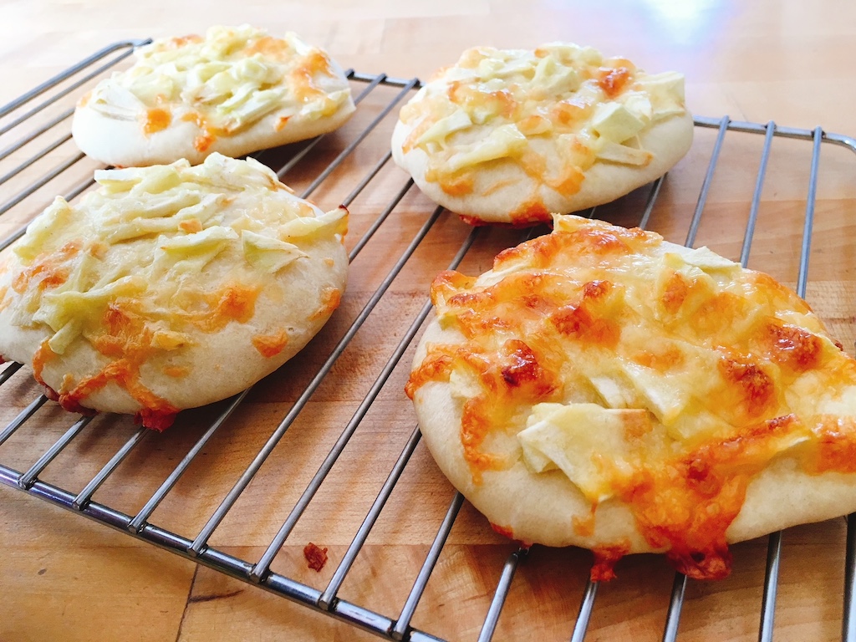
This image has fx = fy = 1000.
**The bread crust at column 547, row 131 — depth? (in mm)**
Around 361 mm.

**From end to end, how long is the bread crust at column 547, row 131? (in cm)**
Best guess, 11.0 cm.

